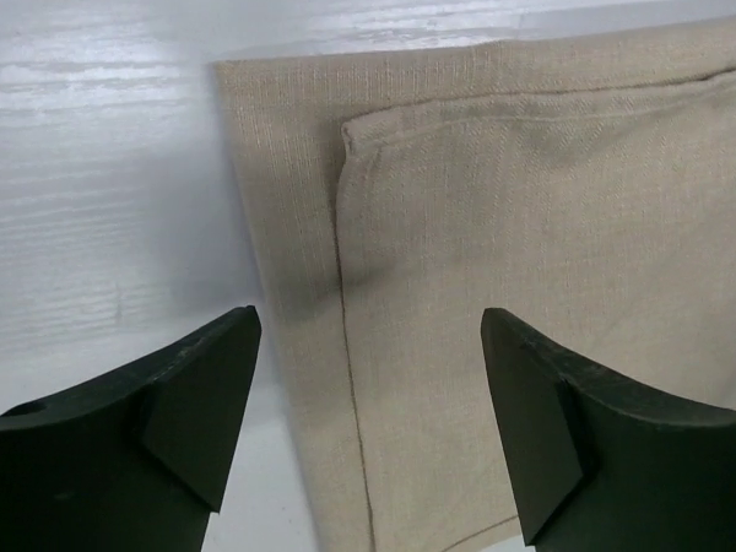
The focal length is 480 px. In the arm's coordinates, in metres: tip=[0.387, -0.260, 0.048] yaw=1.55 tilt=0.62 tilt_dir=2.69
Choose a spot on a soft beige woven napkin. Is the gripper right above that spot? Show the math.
Soft beige woven napkin: pixel (583, 184)
Going straight down, the gripper lands at: (347, 280)
Error right in the picture ≈ 0.097 m
Error up in the picture ≈ 0.031 m
Picture right, in the arm's axes = (cos(yaw), sin(yaw)) = (cos(1.55), sin(1.55)) = (0.021, 1.000)
Picture up, in the arm's axes = (-sin(yaw), cos(yaw)) = (-1.000, 0.021)
Move = error right · picture right + error up · picture up = 0.097 · (0.021, 1.000) + 0.031 · (-1.000, 0.021) = (-0.029, 0.098) m
Goal = tip + move = (0.387, -0.260) + (-0.029, 0.098) = (0.358, -0.162) m
Distance to move = √((-0.029)² + 0.098²) = 0.102 m
Lined up (within 0.02 m)? 0.102 ≥ 0.02, so no
